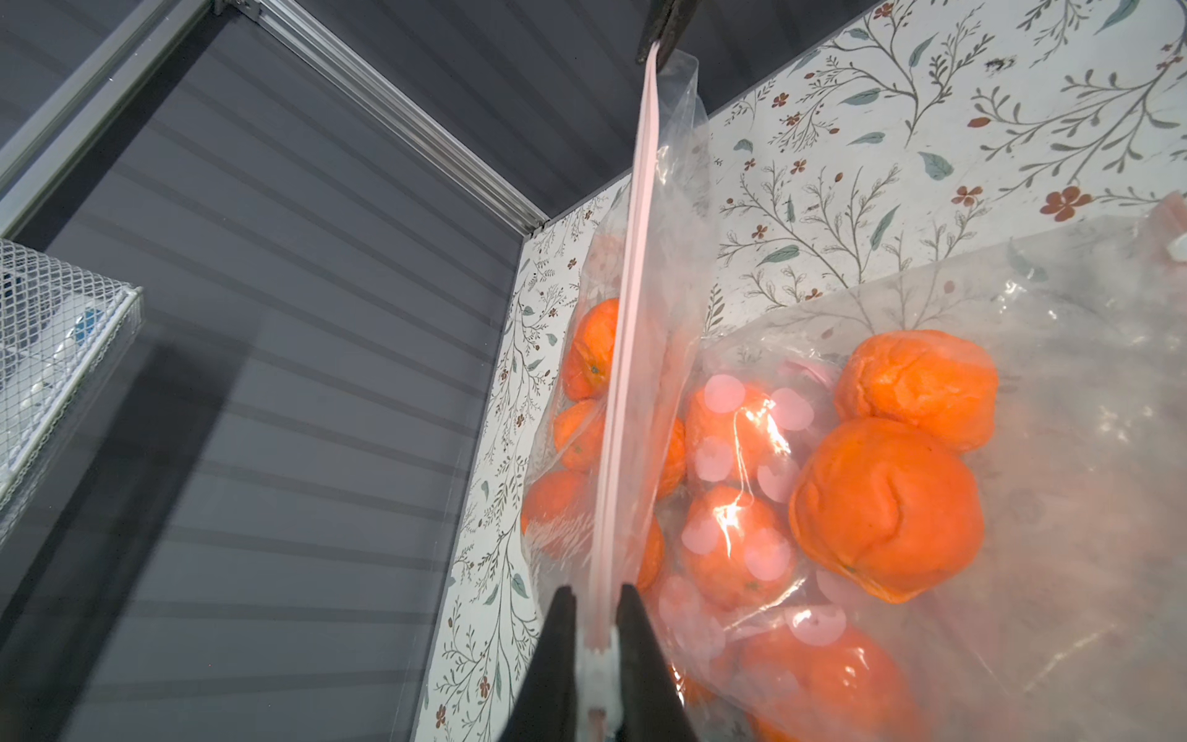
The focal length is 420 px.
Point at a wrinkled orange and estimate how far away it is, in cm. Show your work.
Pixel: (736, 545)
Edge pixels: (689, 576), (781, 524)
Size in pixels = √((781 − 689)² + (576 − 524)²) = 106 px
Real size ≈ 5.4 cm
Distance from the camera = focal length × real size ÷ size in pixels = 420 × 5.4 ÷ 106 = 21.4 cm
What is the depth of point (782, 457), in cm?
22.6
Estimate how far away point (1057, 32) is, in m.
0.267
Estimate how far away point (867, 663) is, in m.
0.179
